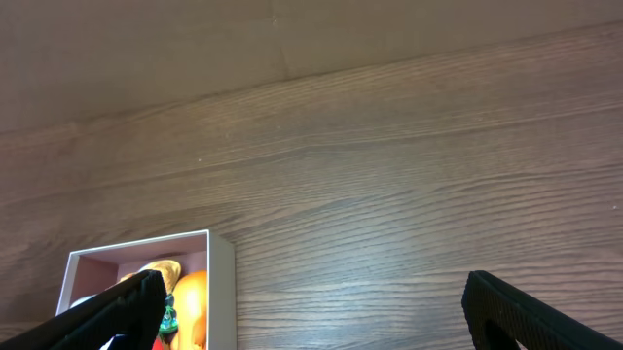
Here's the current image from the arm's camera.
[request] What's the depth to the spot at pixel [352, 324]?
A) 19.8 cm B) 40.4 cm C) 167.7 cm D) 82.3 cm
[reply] B
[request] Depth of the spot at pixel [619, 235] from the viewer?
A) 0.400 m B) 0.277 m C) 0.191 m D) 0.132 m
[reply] A
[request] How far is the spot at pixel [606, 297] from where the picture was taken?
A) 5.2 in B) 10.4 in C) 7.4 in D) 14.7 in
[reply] D
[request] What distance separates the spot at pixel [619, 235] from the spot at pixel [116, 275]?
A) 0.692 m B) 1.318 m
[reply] A
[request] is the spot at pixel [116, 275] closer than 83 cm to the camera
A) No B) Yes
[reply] B
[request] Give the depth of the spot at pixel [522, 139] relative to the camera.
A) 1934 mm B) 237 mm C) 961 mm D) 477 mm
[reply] D
